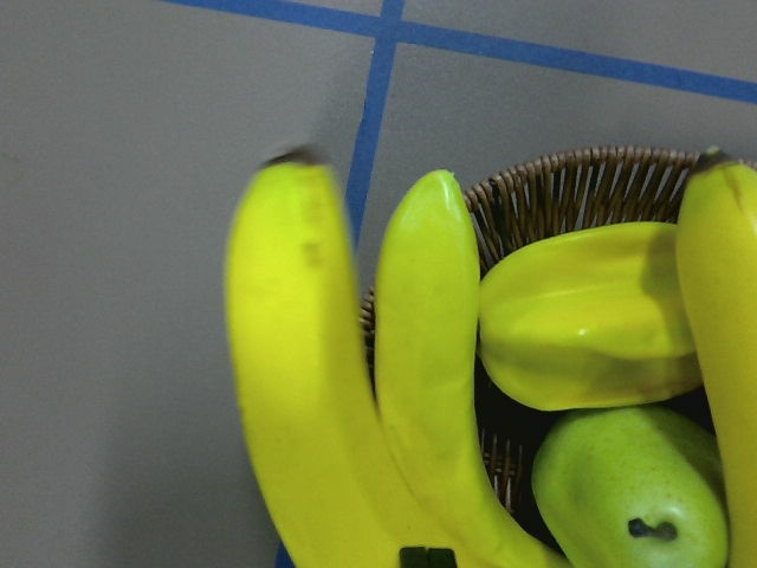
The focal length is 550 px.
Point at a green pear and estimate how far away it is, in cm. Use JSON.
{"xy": [626, 498], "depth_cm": 16.1}
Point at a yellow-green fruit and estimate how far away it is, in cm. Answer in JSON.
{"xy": [581, 312], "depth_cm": 17.9}
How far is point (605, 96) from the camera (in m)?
0.26
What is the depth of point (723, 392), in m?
0.15
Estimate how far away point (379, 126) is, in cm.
25.4
